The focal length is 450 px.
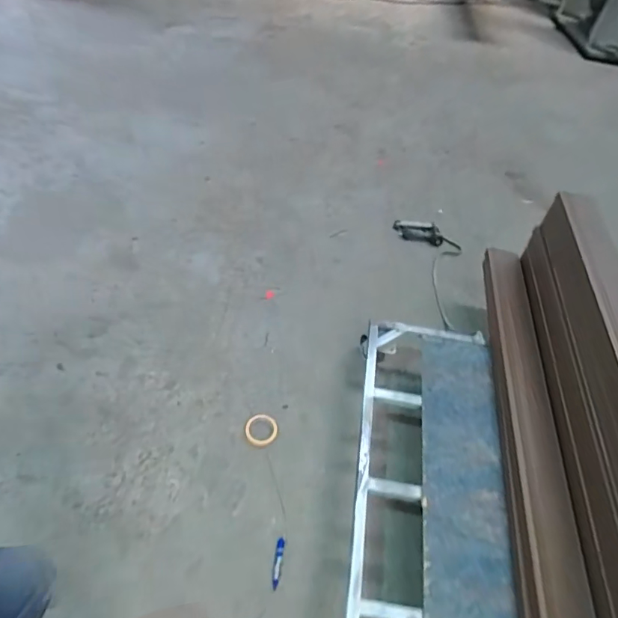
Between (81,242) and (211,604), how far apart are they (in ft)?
5.212

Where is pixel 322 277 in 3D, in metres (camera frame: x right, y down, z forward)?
(0.059, -0.140, 2.051)

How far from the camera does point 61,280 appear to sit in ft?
6.381

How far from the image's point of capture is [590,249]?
1552 millimetres

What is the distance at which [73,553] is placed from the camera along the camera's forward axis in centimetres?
123.2

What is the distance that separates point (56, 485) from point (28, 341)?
23.01 inches

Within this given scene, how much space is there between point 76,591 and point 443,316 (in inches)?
61.53

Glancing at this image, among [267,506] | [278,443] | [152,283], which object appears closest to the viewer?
[267,506]

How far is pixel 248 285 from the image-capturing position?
1.951 meters

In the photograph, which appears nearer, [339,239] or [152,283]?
[152,283]

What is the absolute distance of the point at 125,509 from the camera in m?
1.318

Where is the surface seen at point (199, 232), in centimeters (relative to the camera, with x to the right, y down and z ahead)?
(-52.5, -36.7, 217.5)

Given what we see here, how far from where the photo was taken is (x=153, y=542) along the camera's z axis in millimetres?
1286

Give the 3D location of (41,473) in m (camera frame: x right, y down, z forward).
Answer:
(-0.794, 0.490, 1.348)

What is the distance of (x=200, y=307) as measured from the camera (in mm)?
1840

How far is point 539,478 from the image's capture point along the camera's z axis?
1.460 meters

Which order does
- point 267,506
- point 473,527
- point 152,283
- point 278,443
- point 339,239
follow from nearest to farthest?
point 473,527 → point 267,506 → point 278,443 → point 152,283 → point 339,239

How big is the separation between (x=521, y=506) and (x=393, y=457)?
1.366 feet

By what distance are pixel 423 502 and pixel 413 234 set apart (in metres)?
1.387

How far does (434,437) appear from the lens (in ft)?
4.500

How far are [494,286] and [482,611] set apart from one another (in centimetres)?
106.4

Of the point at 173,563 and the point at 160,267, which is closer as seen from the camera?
the point at 173,563

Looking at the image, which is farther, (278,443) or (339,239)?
(339,239)
